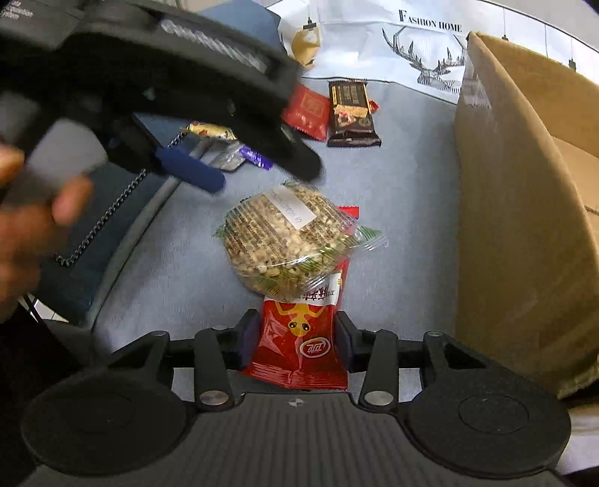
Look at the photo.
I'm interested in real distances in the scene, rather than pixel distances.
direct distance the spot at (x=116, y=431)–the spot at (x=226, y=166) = 27.4 cm.
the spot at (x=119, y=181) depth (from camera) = 22.1 cm.
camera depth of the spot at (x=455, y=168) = 24.7 cm.
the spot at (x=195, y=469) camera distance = 3.6 cm.
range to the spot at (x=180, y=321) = 18.9 cm.
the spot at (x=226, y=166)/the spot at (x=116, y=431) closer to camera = The spot at (x=116, y=431).
